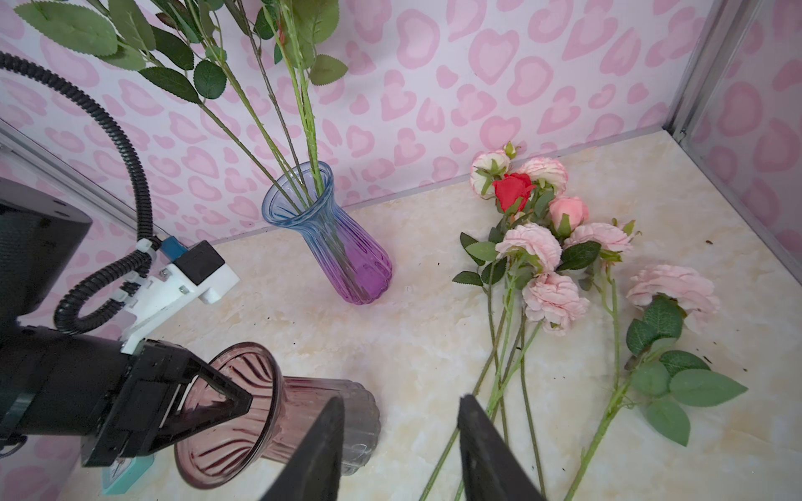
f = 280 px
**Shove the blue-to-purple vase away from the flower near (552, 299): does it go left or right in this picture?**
Left.

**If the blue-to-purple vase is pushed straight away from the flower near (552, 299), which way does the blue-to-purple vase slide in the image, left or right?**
Left.

